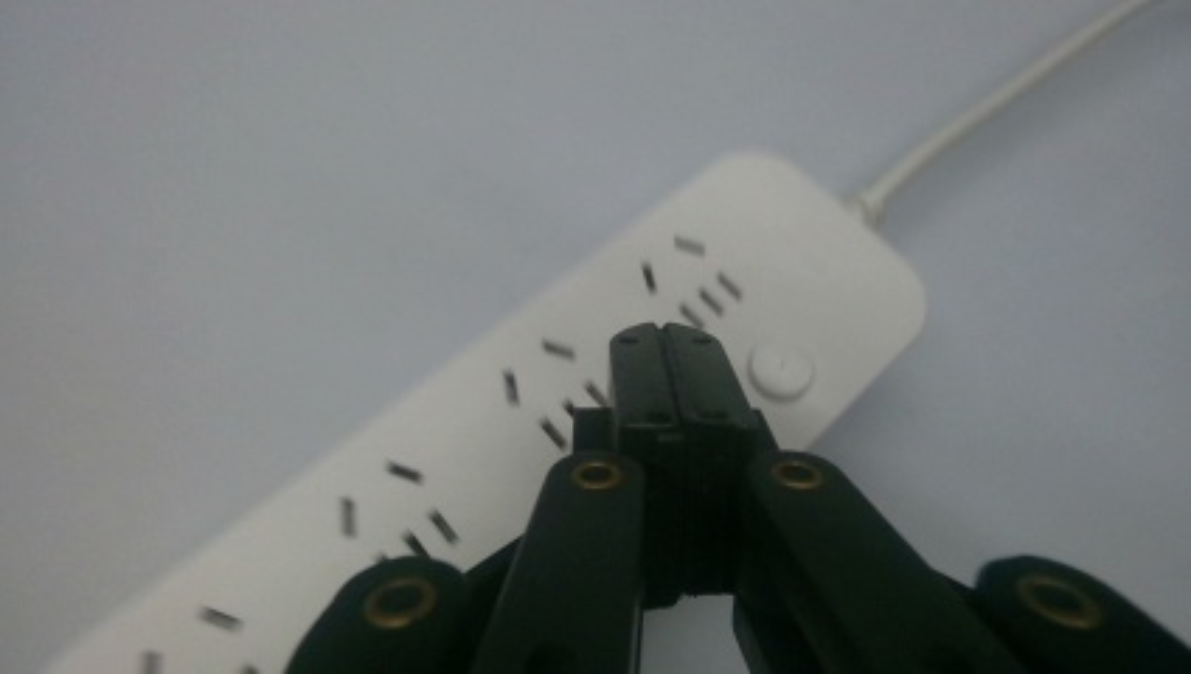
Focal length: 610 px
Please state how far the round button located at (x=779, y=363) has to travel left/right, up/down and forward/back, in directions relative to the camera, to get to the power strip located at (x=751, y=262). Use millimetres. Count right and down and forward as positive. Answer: -4, -24, 11
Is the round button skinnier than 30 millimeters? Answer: yes
